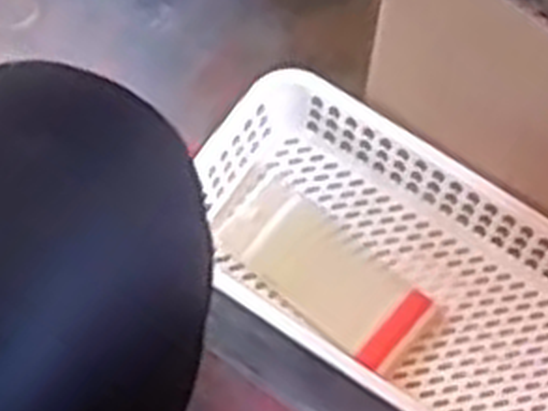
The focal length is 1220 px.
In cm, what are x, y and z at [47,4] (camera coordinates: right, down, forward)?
(-13.6, -12.1, 75.0)

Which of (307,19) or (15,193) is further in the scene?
(307,19)

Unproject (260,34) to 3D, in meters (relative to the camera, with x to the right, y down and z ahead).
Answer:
(-0.008, -0.103, 0.741)

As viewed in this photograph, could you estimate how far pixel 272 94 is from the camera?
0.68m

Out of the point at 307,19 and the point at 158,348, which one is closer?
the point at 158,348

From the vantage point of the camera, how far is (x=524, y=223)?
665 mm

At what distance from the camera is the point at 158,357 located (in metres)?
0.48

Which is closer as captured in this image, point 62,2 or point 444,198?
point 444,198

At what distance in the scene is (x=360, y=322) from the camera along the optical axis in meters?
0.67

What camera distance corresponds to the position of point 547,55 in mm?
545

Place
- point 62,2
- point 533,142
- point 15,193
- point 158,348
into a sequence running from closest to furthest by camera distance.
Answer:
point 15,193 < point 158,348 < point 533,142 < point 62,2

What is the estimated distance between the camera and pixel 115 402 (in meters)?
0.47

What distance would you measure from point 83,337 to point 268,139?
0.897 feet

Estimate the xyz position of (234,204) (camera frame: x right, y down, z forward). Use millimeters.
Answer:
(-22, 0, 684)

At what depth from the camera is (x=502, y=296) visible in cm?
67.6

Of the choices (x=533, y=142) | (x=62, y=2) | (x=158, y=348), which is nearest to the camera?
(x=158, y=348)

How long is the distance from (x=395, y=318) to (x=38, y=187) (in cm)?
29.3

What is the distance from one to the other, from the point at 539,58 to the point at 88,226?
0.753ft

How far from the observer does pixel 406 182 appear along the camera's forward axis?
0.68 metres

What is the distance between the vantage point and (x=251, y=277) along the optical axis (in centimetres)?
67.0

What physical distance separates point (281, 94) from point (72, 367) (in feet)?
0.92

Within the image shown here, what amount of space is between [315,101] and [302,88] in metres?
0.01

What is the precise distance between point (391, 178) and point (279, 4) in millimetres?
142
